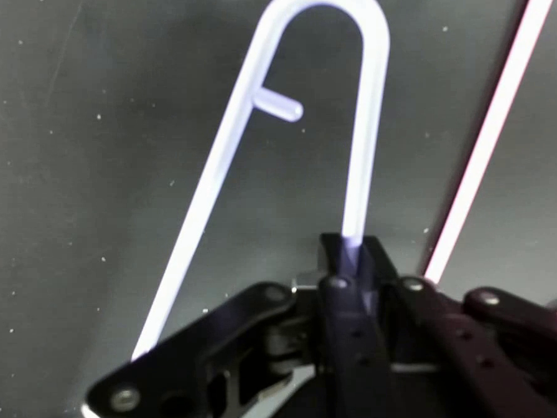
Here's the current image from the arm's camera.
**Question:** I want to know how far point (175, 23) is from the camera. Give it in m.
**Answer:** 0.165 m

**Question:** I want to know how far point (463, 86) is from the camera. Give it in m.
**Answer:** 0.191 m

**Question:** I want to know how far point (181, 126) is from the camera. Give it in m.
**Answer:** 0.186 m

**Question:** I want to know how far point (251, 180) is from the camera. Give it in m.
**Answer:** 0.204 m

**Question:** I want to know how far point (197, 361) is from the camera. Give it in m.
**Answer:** 0.093 m

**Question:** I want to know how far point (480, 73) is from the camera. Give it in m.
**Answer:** 0.189 m

